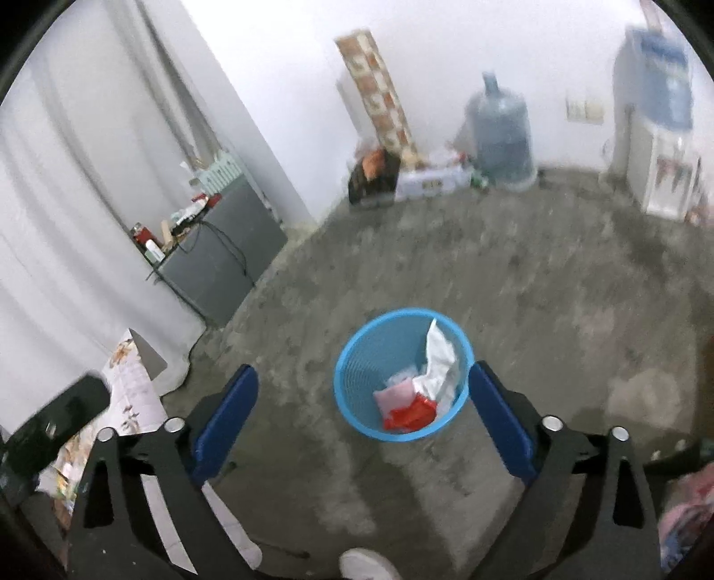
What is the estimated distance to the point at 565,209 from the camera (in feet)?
2.542

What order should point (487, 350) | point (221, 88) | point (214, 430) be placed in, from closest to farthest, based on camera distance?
1. point (214, 430)
2. point (487, 350)
3. point (221, 88)

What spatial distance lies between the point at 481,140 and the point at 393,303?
780 millimetres

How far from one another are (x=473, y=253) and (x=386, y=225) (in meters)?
0.397

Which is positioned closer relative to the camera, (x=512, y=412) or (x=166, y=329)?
(x=512, y=412)

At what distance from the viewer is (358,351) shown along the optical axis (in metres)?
0.491

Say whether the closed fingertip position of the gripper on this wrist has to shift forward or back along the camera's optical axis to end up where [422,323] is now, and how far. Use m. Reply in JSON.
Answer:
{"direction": "forward", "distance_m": 0.396}

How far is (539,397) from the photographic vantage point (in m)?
0.487

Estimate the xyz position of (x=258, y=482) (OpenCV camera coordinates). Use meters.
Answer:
(-0.284, 0.509, 0.572)

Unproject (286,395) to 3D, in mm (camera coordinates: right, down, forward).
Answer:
(-222, 296, 735)

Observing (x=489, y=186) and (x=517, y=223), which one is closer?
(x=517, y=223)

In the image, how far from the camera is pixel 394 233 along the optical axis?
1.034 m

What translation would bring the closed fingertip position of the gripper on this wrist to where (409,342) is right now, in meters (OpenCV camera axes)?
(0.092, 0.063, 0.420)

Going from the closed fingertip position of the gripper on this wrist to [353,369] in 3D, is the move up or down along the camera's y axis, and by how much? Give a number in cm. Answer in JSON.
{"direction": "down", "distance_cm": 9.8}

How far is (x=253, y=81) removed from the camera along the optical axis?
82.6 centimetres

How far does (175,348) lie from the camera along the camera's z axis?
3.188 feet

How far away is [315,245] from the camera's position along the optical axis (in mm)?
1193

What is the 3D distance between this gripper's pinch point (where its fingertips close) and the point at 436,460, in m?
0.510

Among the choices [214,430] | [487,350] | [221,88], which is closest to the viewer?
[214,430]

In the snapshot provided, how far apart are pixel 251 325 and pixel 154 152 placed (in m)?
0.941

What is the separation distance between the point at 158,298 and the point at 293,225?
754mm

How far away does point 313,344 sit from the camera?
0.827 metres

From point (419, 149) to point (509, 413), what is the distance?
1.433 m

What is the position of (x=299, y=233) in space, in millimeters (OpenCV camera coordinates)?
(-322, -303, 1328)

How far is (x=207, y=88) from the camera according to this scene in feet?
2.658

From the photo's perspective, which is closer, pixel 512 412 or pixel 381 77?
pixel 512 412

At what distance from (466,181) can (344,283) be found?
2.190ft
